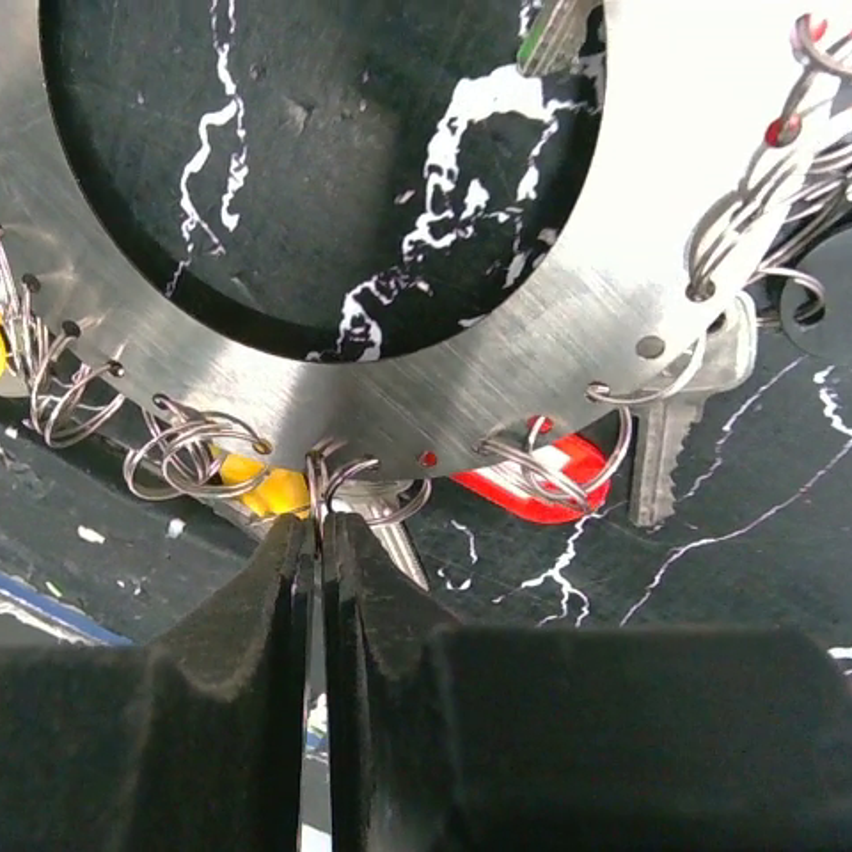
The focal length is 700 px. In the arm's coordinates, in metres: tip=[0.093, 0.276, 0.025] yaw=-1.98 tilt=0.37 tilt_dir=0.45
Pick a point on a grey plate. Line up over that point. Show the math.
Grey plate: pixel (680, 132)
Spot straight below the gripper: (301, 505)
Offset right in the picture ~ 0.055 m
Offset up in the picture ~ 0.080 m
Picture right, in the arm's axes = (cos(yaw), sin(yaw)) = (cos(-1.98), sin(-1.98)) = (-0.398, -0.917)
Picture up, in the arm's axes = (-sin(yaw), cos(yaw)) = (0.917, -0.398)
Move = offset right * picture right + offset up * picture up = 0.055 * (-0.398, -0.917) + 0.080 * (0.917, -0.398) = (0.051, -0.082) m
Target = tip + move = (0.093, 0.276) + (0.051, -0.082) = (0.144, 0.194) m
Distance to move = sqrt(0.051**2 + (-0.082)**2) = 0.097 m
Already lined up (within 0.02 m)? 0.097 >= 0.02, so no
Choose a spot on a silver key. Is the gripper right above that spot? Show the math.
Silver key: pixel (668, 418)
Spot straight below the gripper: (301, 505)
Offset right in the picture ~ 0.068 m
Offset up in the picture ~ 0.029 m
Picture right, in the arm's axes = (cos(yaw), sin(yaw)) = (cos(-1.98), sin(-1.98)) = (-0.398, -0.917)
Picture up, in the arm's axes = (-sin(yaw), cos(yaw)) = (0.917, -0.398)
Move = offset right * picture right + offset up * picture up = 0.068 * (-0.398, -0.917) + 0.029 * (0.917, -0.398) = (0.000, -0.074) m
Target = tip + move = (0.093, 0.276) + (0.000, -0.074) = (0.093, 0.202) m
Distance to move = sqrt(0.000**2 + (-0.074)**2) = 0.074 m
Lined up (within 0.02 m)? 0.074 >= 0.02, so no
